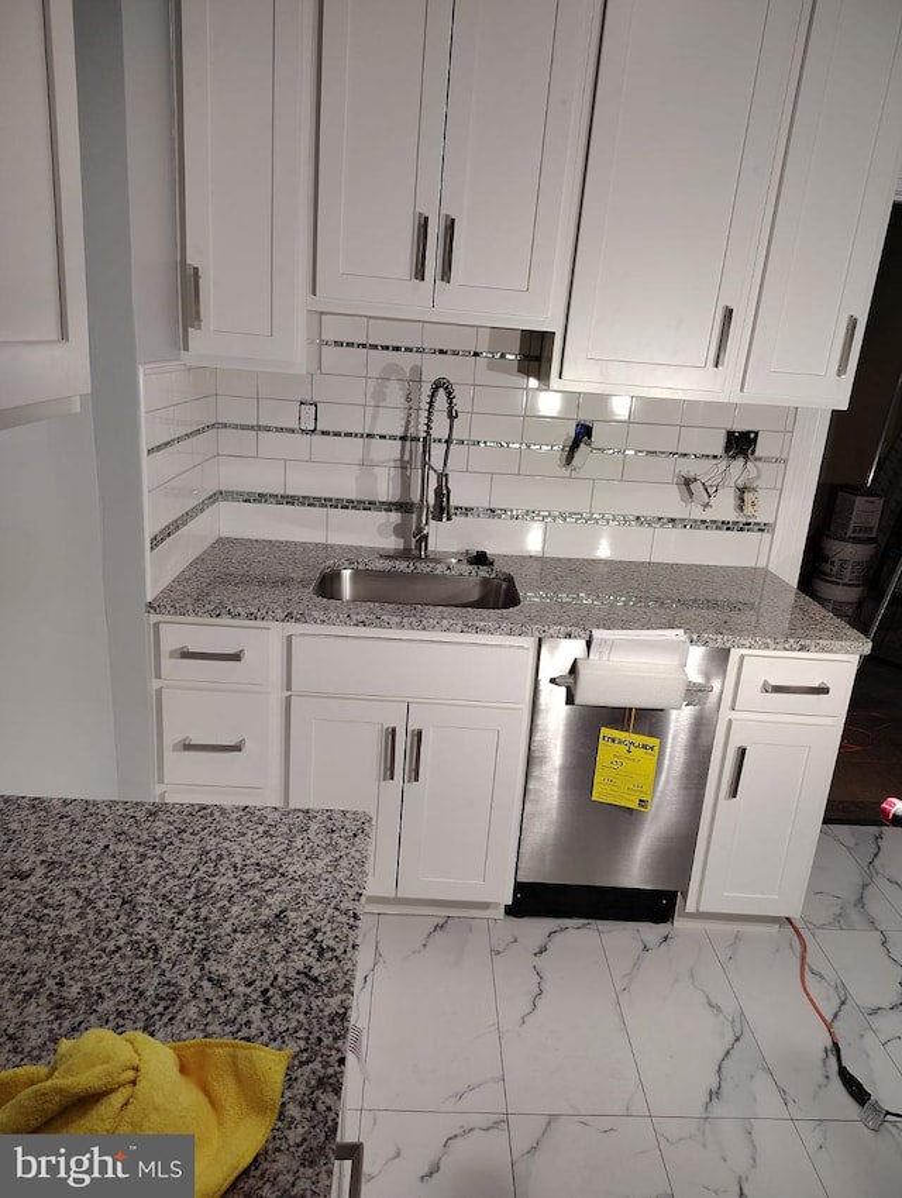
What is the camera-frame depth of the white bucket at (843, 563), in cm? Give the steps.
Opposite edges: (818, 560), (874, 560)
Actual span parallel to the image plane ≈ 30.1 cm
Apparent span = 874 − 818 = 56 px
Focal length ≈ 840 px
Depth = focal length × actual span ÷ apparent span = 840 × 30.1 ÷ 56 = 451.5 cm
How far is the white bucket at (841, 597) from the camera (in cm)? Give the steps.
Opposite edges: (811, 584), (864, 594)
Actual span parallel to the image plane ≈ 29.9 cm
Apparent span = √((864 − 811)² + (594 − 584)²) = 54 px
Depth = focal length × actual span ÷ apparent span = 840 × 29.9 ÷ 54 = 465.1 cm
